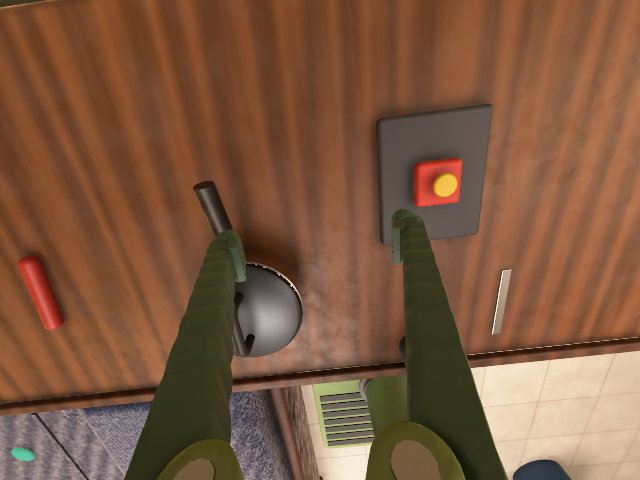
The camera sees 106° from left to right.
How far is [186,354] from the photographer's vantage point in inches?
3.50

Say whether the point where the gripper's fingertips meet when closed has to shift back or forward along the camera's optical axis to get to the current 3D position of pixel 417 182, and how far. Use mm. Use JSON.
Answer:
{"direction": "forward", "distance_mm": 68}

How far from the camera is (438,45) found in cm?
27.9

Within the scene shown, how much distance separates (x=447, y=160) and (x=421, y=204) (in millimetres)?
59

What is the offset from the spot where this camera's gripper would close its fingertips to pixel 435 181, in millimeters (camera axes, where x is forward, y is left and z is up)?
(51, -141, 68)

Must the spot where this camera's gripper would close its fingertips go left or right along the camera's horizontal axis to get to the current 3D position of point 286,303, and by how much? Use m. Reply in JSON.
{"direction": "left", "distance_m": 0.041}

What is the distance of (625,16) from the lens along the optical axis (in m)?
0.27

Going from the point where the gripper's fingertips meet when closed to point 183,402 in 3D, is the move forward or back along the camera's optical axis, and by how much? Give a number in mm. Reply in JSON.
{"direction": "back", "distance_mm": 163}

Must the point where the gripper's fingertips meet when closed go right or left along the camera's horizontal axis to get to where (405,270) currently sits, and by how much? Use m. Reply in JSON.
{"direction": "right", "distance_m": 0.050}

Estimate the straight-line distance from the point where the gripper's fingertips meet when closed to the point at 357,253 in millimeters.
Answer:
152

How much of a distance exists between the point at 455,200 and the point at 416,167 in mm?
68

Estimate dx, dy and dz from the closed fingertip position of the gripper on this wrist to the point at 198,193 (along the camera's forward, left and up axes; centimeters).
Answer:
(1.2, 12.1, 4.7)

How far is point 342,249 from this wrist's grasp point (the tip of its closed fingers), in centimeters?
14.0

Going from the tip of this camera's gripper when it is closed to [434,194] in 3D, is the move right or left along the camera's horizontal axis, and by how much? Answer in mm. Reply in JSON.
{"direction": "right", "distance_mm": 149}

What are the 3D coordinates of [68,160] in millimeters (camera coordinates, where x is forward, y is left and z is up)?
(317, 333, 105)

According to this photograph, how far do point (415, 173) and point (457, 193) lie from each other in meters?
0.06

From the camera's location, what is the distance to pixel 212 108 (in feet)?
0.98

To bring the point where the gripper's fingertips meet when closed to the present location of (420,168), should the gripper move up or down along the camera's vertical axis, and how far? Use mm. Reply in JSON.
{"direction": "up", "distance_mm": 87}

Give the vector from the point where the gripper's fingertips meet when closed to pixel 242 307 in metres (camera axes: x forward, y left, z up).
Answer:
(0.084, 0.099, -0.090)

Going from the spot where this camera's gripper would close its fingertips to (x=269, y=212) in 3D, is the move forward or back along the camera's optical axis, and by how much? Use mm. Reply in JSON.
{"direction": "forward", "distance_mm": 112}
